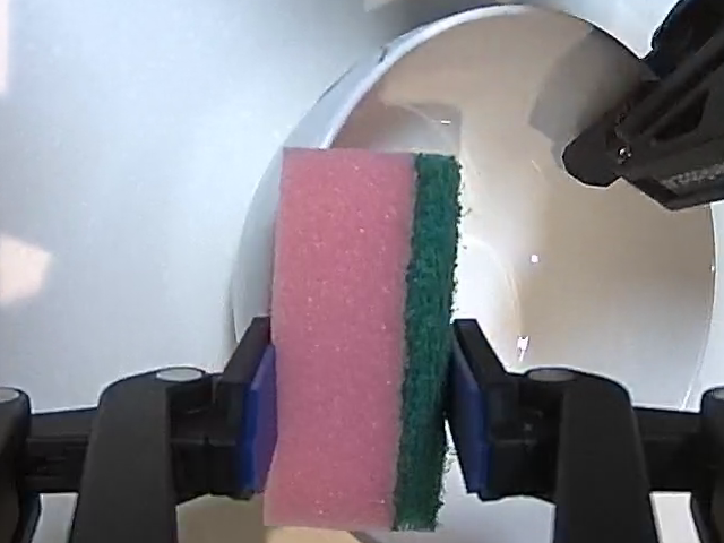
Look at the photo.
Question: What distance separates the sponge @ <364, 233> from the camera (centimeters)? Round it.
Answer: About 13 cm.

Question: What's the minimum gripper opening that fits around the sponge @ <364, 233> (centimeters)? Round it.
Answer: About 3 cm.

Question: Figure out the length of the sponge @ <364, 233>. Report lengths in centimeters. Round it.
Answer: About 6 cm.

